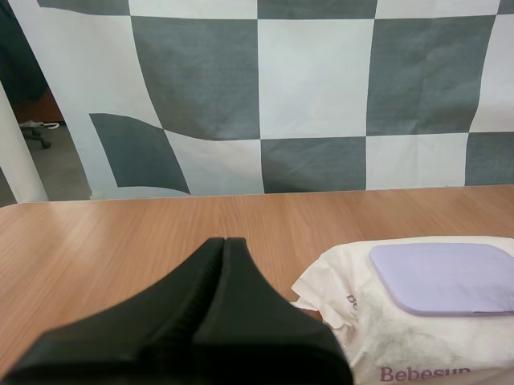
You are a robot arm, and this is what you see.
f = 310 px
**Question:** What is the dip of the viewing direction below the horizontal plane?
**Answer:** 30°

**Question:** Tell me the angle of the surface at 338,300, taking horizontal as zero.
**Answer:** 55°

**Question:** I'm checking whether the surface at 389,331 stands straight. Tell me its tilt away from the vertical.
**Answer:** 61°

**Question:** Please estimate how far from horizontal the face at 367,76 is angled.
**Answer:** 79°

